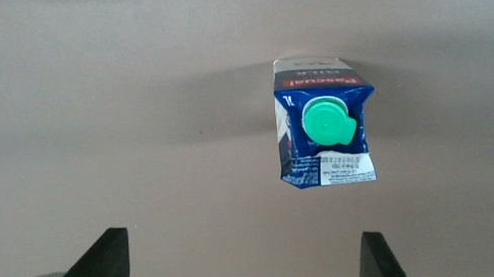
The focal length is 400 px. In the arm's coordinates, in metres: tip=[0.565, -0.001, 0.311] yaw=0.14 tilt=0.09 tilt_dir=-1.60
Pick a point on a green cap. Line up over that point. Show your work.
Green cap: pixel (330, 122)
Spot straight below the gripper: (265, 108)
Gap right in the picture ≈ 0.050 m
Gap up in the picture ≈ 0.028 m (measured parallel to the ground, though from here the point appears below the landing spot)
Picture right, in the arm's axes = (cos(yaw), sin(yaw)) = (cos(0.14), sin(0.14)) = (0.990, 0.140)
Picture up, in the arm's axes = (-sin(yaw), cos(yaw)) = (-0.140, 0.990)
Move = gap right × picture right + gap up × picture up = 0.050 × (0.990, 0.140) + 0.028 × (-0.140, 0.990) = (0.046, 0.035) m
New position = tip + move = (0.565, -0.001) + (0.046, 0.035) = (0.611, 0.034) m
Distance to move = √(0.046² + 0.035²) = 0.058 m
Already lined up (within 0.02 m)? 0.058 ≥ 0.02, so no
